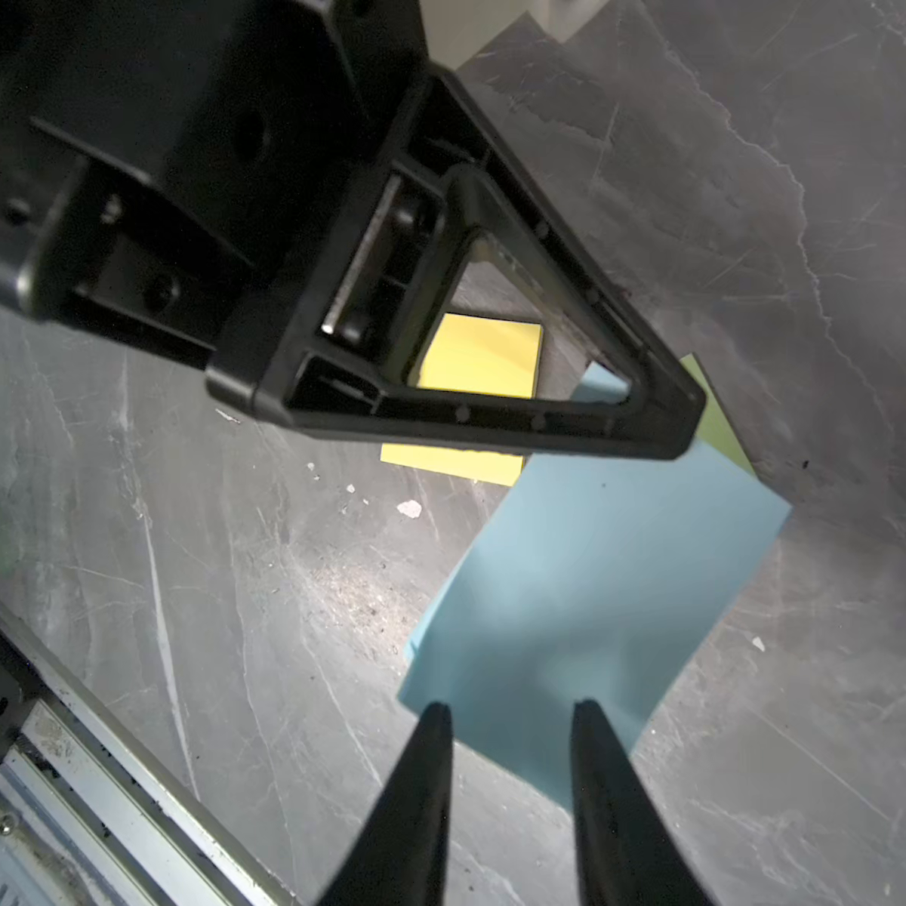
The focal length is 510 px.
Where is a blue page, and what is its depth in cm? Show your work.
Location: (617, 552)
Endpoints: (481, 753), (681, 457)
Size in the image = √((681 − 481)² + (753 − 457)²) = 357 px
Actual size ≈ 6.9 cm
Depth = focal length × actual size ÷ size in the image = 510 × 6.9 ÷ 357 = 9.9 cm
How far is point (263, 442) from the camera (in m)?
0.29
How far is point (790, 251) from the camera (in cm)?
24.0
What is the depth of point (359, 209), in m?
0.08
